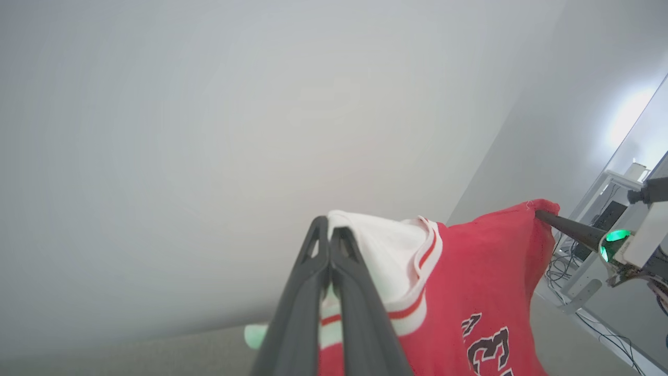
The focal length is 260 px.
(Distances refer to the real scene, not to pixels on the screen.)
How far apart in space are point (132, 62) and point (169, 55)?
1.38 inches

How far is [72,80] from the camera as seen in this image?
23.0 cm

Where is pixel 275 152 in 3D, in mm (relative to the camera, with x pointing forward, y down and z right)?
(352, -37, -78)

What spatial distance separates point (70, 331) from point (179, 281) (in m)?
0.153

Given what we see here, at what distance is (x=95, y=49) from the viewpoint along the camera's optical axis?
8.98 inches

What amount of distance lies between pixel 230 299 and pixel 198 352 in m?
0.161

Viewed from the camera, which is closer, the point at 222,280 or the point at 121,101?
the point at 121,101

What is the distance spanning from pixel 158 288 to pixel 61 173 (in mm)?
199

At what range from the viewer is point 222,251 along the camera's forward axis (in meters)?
0.387

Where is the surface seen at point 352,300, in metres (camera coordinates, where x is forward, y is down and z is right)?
(0.065, 0.031, 0.005)

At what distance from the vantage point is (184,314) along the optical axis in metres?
0.402

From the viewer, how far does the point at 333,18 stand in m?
0.308

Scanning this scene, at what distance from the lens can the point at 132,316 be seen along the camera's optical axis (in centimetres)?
36.3

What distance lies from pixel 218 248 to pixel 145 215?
109mm

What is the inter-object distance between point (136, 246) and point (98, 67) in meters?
0.216

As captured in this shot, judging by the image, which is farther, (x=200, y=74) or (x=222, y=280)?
(x=222, y=280)

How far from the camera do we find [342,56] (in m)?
0.333

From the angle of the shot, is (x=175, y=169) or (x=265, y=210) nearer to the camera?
(x=175, y=169)

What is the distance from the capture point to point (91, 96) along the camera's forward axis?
24.2 centimetres

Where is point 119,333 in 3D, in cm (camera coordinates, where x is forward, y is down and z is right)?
(36.5, 23.0, -31.5)

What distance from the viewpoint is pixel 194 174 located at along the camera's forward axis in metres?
0.320
